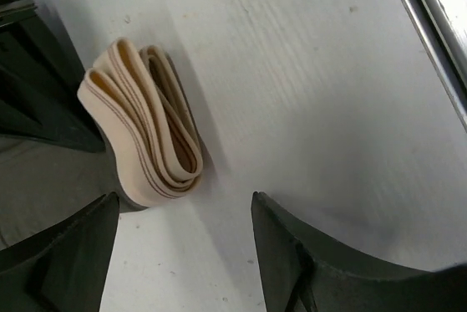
Operator: Width of the beige waistband please. Report lengths in m.
Robot: 0.043
Operator: Longest visible extent of the beige waistband? Report lengths in m.
Robot: 0.077
